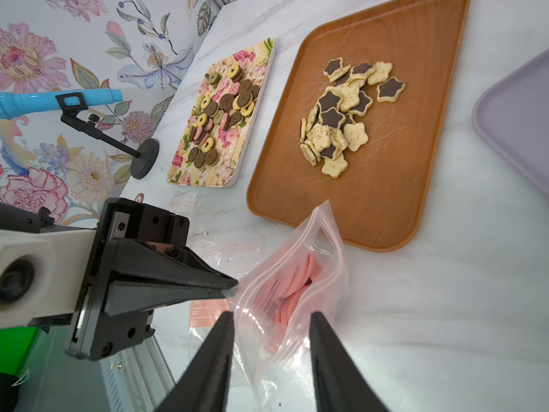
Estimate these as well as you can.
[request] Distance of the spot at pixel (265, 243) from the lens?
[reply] 31.4 cm
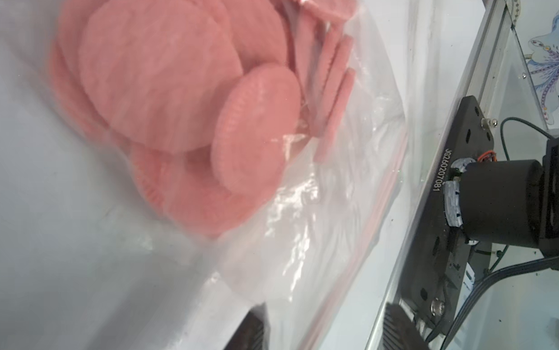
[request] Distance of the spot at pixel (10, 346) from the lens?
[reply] 10.5 cm
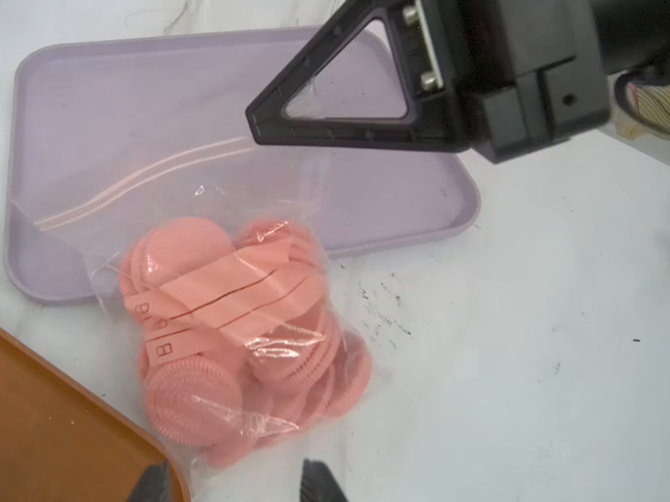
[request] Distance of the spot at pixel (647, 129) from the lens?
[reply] 49.8 cm
